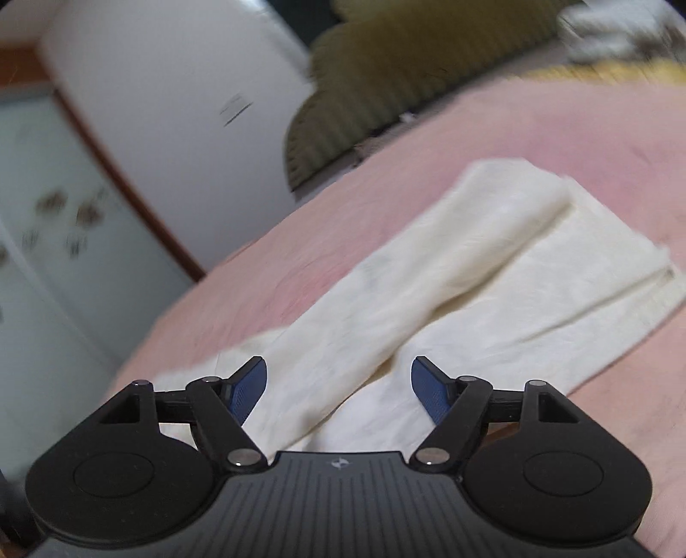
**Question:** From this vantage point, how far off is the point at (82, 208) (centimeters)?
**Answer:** about 121.1 cm

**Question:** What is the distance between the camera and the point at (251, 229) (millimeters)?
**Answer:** about 1709 mm

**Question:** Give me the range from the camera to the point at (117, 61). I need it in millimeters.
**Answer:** about 1153 mm

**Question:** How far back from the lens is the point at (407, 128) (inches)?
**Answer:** about 43.8 in

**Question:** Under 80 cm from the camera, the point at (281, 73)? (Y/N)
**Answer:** N

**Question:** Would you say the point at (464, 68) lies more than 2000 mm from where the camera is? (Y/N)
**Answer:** N

